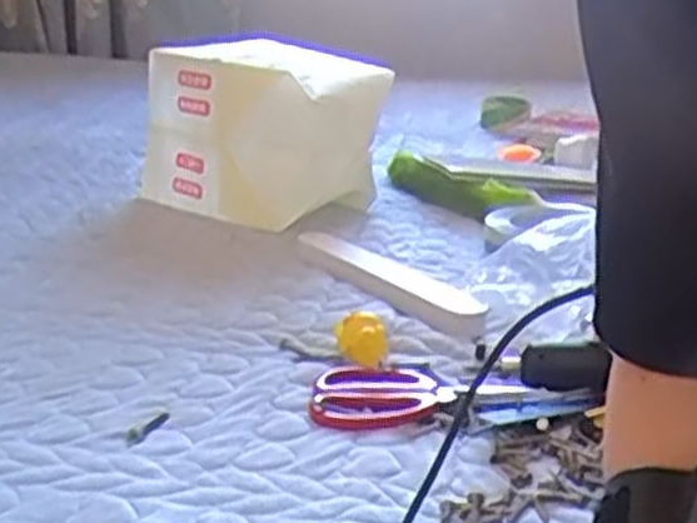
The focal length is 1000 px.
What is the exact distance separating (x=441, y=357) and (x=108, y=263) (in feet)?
1.18

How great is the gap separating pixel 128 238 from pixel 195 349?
1.033ft

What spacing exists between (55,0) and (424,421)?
5.817 feet

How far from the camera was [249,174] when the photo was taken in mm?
1062

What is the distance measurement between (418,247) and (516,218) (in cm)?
10.4

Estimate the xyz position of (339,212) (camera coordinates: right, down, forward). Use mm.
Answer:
(-10, -54, 1088)

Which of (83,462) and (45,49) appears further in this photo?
(45,49)

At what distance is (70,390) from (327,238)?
1.333 feet

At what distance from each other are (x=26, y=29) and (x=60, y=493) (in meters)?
1.80

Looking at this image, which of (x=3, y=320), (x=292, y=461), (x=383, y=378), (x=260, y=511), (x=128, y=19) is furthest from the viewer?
(x=128, y=19)

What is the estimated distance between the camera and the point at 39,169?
128.4 cm

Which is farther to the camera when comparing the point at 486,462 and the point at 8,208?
the point at 8,208

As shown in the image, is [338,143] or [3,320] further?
[338,143]

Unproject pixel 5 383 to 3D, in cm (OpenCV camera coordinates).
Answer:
(-23.8, 8.5, 68.4)

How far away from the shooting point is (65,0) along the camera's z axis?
85.00 inches

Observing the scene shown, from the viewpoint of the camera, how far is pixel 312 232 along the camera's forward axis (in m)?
1.03

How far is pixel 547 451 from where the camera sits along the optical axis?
631 millimetres

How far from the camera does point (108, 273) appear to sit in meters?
0.92

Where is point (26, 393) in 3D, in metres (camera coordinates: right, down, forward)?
(-0.219, 0.090, 0.671)

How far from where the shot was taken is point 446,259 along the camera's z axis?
1.01m

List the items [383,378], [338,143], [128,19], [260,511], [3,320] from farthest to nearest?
[128,19], [338,143], [3,320], [383,378], [260,511]

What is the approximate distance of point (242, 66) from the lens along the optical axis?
105.3 centimetres

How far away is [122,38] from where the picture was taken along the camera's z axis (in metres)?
2.17
